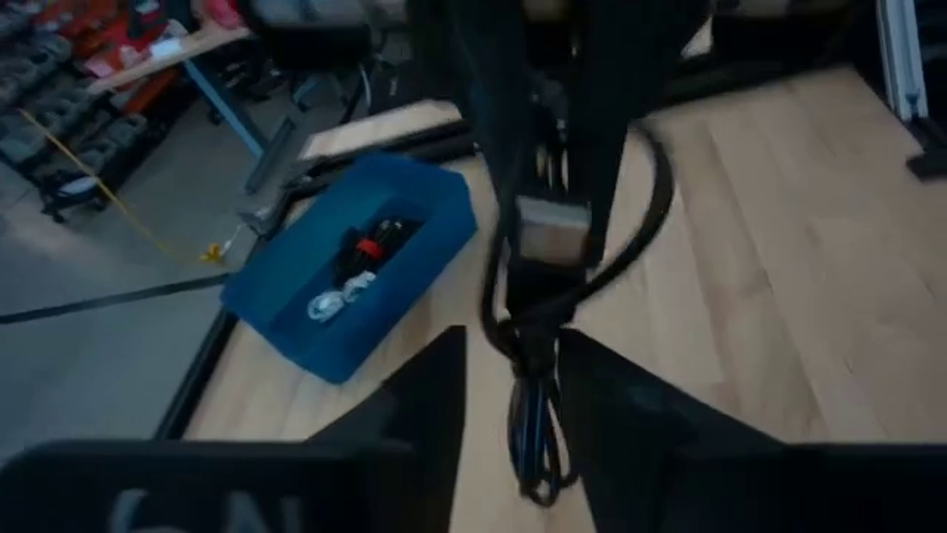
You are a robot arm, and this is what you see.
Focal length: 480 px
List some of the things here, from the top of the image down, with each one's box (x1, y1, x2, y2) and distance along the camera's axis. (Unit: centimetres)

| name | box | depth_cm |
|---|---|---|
| gray storage bin | [33, 33, 73, 62] | 374.4 |
| gray storage bin | [15, 46, 59, 77] | 368.9 |
| wooden workbench | [188, 70, 947, 532] | 37.5 |
| gray storage bin | [49, 87, 93, 114] | 389.8 |
| gray storage bin | [31, 101, 78, 136] | 378.0 |
| gray storage bin | [105, 115, 148, 147] | 410.0 |
| gray storage bin | [77, 138, 120, 173] | 391.6 |
| blue plastic bin | [222, 154, 476, 383] | 57.4 |
| black cable bundle | [334, 218, 420, 289] | 54.9 |
| white cable | [342, 271, 376, 304] | 49.5 |
| white cable | [308, 290, 345, 323] | 52.4 |

